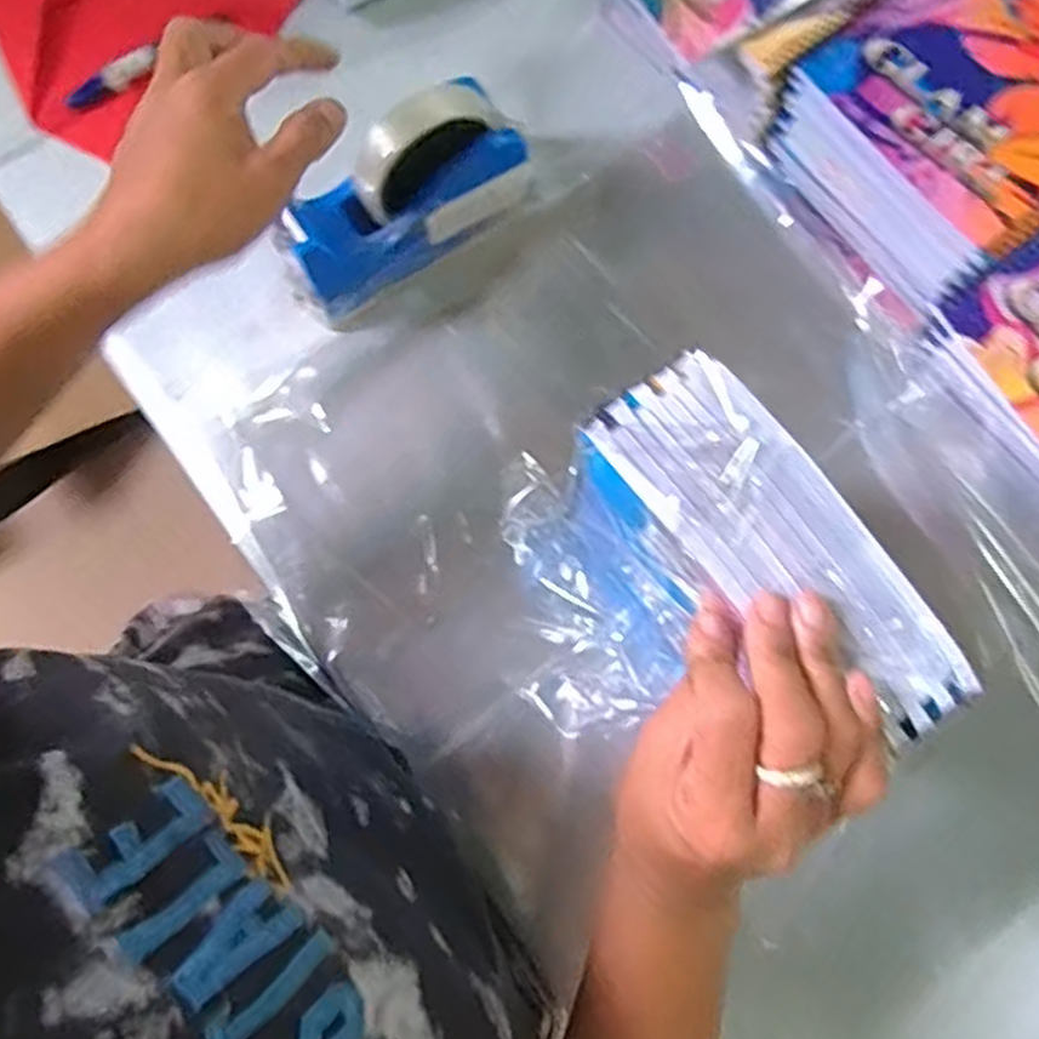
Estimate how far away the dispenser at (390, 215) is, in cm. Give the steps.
Endpoints: (296, 284), (518, 128)
Physical size ~ 16.2 cm
Size in the image = sqrt((518 - 296)**2 + (284 - 128)**2) = 271 px
Focal length ~ 830 px
Depth = focal length * physical size / size in the image = 830 * 16.2 / 271 = 49.6 cm
